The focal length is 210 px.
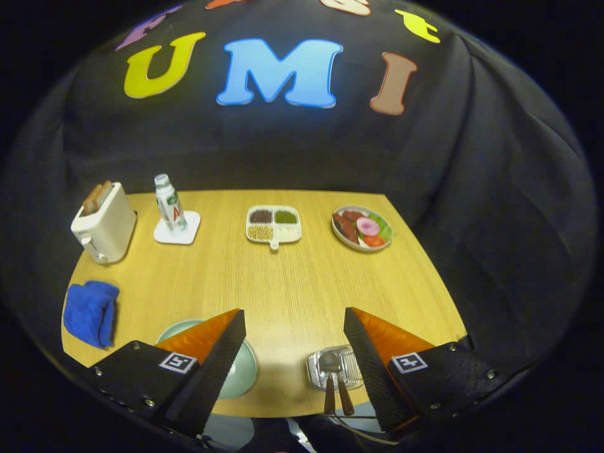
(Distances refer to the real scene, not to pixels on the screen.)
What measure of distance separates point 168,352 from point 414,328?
0.520 metres

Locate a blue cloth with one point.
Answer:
(90,313)

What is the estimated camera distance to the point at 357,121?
559 millimetres

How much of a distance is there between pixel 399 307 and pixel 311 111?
66.5 cm

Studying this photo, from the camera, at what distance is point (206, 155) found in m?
0.567

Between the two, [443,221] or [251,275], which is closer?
[251,275]

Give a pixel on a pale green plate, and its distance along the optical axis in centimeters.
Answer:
[244, 374], 25.7 centimeters

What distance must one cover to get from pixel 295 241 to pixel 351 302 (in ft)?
0.823

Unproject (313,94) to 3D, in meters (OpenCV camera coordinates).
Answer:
(0.035, -0.437, 0.476)

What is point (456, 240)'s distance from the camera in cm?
66.0

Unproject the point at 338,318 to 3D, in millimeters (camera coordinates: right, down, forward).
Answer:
(80, 227, 404)

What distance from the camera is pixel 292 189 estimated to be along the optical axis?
73.4cm

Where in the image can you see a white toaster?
(104, 229)

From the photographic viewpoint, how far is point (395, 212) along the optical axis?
2.642 ft

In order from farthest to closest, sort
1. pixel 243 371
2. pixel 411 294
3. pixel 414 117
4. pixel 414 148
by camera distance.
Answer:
pixel 414 148 > pixel 414 117 > pixel 411 294 > pixel 243 371

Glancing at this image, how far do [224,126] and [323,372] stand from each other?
0.697 metres

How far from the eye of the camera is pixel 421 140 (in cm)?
61.7

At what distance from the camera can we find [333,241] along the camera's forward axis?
612 mm

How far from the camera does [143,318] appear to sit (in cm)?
30.3

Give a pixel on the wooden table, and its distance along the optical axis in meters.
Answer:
(294, 283), 0.467 meters

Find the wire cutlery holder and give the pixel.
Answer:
[335, 367]

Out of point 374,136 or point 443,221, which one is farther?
point 443,221

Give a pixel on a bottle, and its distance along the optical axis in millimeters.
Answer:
[168,205], 412 millimeters
